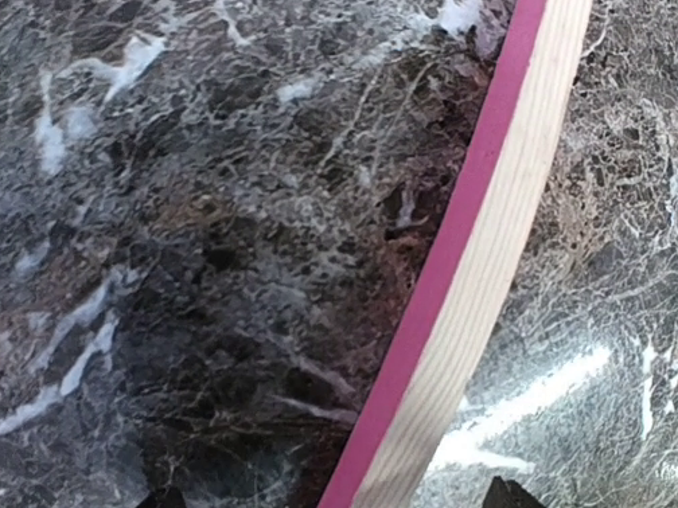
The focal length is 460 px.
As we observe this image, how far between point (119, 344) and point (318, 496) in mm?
67

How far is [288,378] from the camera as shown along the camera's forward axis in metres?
0.112

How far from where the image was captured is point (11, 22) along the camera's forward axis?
92mm

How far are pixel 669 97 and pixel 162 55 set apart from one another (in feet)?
0.546

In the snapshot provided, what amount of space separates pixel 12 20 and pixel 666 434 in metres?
0.261

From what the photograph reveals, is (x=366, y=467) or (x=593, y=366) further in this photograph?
(x=593, y=366)

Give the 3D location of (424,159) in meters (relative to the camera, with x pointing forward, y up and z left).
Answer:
(0.115, 0.024, -0.022)

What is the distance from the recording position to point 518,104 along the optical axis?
0.330ft

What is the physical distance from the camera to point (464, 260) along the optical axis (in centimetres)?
10.0

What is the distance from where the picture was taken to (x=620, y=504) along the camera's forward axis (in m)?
0.140

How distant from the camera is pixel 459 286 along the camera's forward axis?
0.101 metres

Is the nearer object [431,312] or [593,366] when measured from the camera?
[431,312]

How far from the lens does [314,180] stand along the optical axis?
0.110 metres

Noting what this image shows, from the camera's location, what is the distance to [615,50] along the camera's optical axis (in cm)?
12.6

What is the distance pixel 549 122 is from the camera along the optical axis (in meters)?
0.103

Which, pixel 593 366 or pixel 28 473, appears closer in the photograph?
pixel 28 473

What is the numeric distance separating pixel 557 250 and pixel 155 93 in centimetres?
11.7

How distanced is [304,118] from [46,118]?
2.60 inches

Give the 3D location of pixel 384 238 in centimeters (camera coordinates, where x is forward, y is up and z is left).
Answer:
(11.5, 0.4, -1.1)

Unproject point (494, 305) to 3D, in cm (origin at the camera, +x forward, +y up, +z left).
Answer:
(10.3, -1.2, -3.6)

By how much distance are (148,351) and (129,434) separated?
2.4cm
